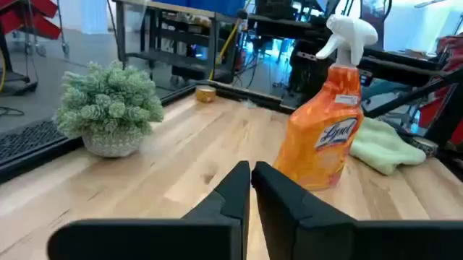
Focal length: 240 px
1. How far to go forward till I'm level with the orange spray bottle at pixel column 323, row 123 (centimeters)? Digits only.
21.4
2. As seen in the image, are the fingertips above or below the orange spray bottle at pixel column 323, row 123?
below
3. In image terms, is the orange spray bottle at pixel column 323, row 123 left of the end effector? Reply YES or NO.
NO
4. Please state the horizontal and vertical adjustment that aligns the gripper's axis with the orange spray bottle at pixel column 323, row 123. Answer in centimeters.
right: 11.4 and down: 4.3
